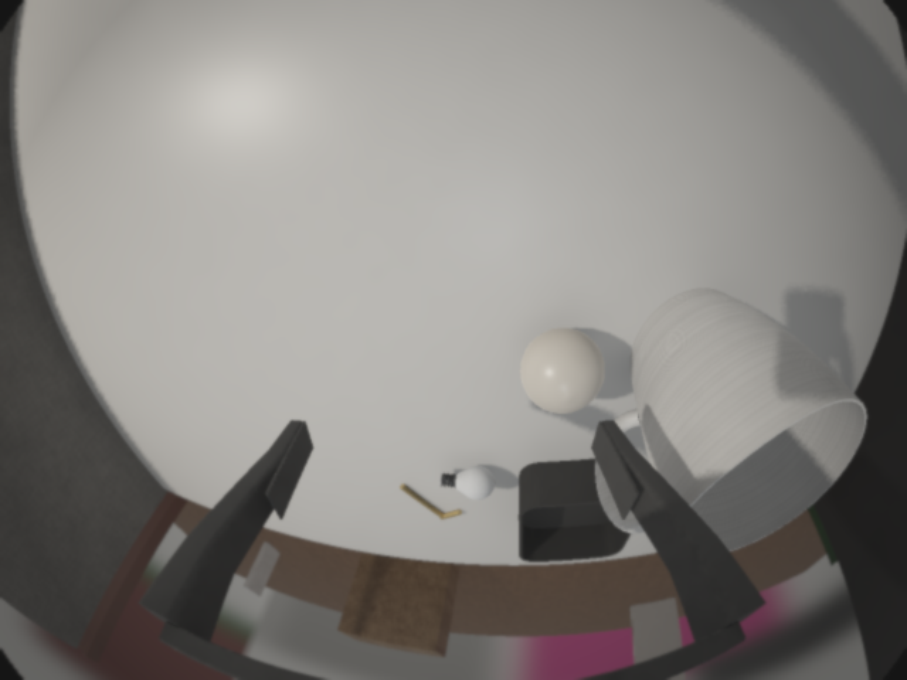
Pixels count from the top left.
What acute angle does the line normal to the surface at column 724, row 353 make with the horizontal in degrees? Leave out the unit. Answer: 3
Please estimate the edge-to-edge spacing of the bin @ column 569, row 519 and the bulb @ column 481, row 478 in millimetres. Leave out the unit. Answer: 18
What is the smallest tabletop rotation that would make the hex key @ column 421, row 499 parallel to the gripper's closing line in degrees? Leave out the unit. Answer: 51
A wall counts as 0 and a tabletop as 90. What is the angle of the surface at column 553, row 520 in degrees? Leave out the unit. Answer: 89
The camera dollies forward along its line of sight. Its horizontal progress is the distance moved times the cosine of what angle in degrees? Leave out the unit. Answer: 58
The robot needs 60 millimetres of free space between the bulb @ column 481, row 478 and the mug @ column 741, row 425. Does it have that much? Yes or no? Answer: Yes
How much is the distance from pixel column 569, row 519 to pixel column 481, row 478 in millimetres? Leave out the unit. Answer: 116
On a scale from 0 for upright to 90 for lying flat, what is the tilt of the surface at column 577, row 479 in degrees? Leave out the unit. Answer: 0
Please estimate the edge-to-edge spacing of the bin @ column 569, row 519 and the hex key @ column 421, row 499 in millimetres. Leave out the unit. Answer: 52
